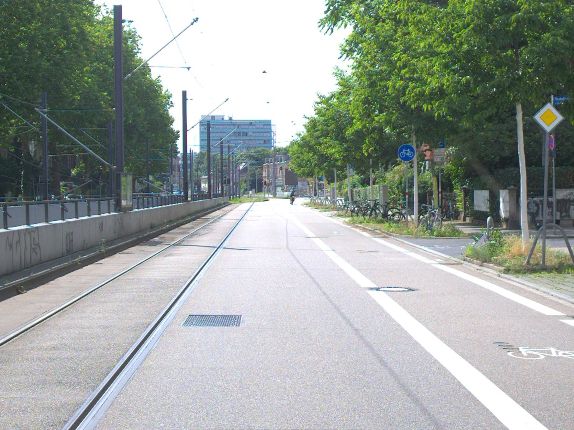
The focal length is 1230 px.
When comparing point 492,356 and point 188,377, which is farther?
point 492,356

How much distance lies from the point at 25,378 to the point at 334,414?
281 cm

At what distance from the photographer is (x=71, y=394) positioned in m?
9.14

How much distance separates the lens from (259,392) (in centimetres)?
927

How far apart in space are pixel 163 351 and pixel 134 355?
380 mm

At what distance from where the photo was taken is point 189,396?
9.18m

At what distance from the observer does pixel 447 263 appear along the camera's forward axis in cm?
2605

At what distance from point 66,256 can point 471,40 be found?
9.13 meters

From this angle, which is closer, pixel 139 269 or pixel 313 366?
pixel 313 366

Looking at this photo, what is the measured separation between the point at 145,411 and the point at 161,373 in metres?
1.88

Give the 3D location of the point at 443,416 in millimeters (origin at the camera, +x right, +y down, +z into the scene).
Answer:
(1077, 1376, 8474)

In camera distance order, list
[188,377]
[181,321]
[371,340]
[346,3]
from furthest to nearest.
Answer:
[346,3] > [181,321] > [371,340] > [188,377]

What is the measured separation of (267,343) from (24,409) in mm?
4087

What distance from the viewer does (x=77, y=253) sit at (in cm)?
2608

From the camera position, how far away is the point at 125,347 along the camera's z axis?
38.9ft

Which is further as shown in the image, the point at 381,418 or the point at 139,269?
the point at 139,269

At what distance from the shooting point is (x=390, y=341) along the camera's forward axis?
41.2ft

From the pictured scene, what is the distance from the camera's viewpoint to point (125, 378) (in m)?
10.1

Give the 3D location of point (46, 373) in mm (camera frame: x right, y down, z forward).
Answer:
(-2011, 1321, 10268)

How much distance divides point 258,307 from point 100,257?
10699mm

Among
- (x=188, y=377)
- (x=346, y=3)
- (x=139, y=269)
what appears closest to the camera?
(x=188, y=377)

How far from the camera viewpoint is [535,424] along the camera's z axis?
26.7ft

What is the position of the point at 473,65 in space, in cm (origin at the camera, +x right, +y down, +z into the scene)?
(382, -305, 2529)
